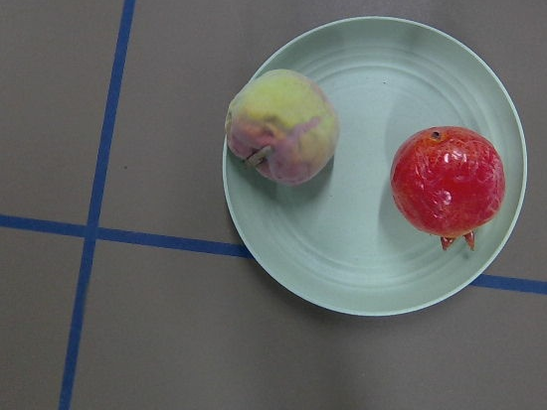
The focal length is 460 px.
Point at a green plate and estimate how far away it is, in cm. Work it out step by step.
Pixel: (330, 236)
Endpoints: (320, 304), (434, 29)
Apparent span = √((434 - 320)² + (304 - 29)²) = 298 px
Physical span ≈ 22.8 cm
Depth = focal length × physical span / apparent span = 460 × 22.8 / 298 = 35.2 cm
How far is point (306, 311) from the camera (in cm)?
36.7
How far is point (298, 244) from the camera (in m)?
0.36
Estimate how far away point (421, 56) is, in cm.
36.5
